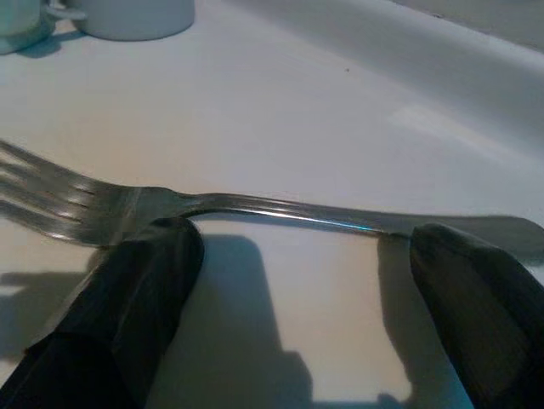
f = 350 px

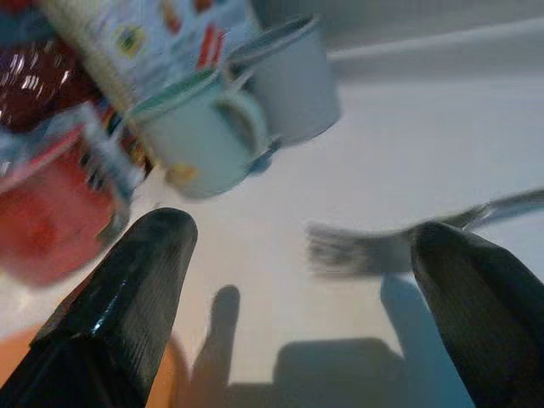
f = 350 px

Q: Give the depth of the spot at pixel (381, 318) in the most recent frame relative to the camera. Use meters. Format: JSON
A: {"result_m": 0.138}
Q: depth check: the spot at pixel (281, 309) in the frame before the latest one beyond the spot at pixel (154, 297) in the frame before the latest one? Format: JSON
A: {"result": true}
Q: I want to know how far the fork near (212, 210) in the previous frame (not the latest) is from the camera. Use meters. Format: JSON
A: {"result_m": 0.112}
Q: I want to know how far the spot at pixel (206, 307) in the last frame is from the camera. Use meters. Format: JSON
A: {"result_m": 0.184}
